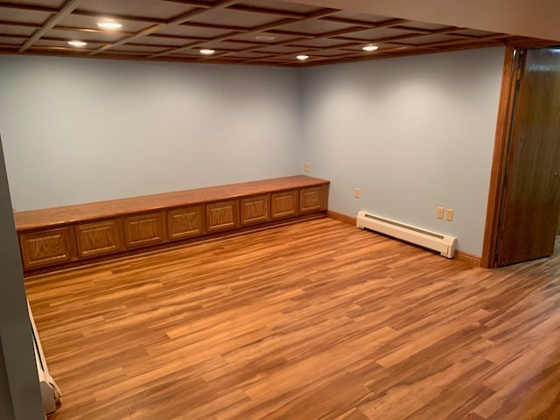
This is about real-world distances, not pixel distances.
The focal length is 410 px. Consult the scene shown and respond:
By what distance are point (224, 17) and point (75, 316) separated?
2.53 metres

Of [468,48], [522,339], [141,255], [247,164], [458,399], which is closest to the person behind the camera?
[458,399]

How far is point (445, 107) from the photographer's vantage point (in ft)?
13.9

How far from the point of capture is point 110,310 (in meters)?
3.38

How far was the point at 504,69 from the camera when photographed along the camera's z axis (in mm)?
3674

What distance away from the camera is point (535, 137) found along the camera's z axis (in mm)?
3922

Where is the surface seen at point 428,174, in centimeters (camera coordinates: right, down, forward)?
(163, -39, 453)

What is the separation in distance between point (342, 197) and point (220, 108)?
6.71 feet

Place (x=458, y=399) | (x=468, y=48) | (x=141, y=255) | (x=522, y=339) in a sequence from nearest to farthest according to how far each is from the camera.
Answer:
1. (x=458, y=399)
2. (x=522, y=339)
3. (x=468, y=48)
4. (x=141, y=255)

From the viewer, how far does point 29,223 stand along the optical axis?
3900 millimetres

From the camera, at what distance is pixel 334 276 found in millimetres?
3988

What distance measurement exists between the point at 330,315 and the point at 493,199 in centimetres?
202

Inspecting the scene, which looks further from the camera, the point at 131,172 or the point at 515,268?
the point at 131,172

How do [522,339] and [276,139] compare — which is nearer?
[522,339]

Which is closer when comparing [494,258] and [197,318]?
[197,318]

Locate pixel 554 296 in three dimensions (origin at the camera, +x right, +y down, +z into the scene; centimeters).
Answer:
(234, 74, 351)

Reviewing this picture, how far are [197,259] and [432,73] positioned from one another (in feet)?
10.4

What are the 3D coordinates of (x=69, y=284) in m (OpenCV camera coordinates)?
(-1.98, 0.70, 3.86)

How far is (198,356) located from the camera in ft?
9.01

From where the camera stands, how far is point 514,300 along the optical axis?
3.44 m

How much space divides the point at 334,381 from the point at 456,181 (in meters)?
2.68

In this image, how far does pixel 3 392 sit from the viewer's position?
885 millimetres

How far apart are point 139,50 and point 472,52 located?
127 inches
